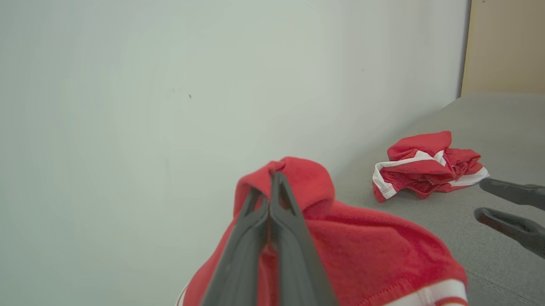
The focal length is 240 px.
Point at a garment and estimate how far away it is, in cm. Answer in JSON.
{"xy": [430, 167], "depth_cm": 40.2}
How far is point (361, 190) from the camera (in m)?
0.519
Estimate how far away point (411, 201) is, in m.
0.449
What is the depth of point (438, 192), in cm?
45.1
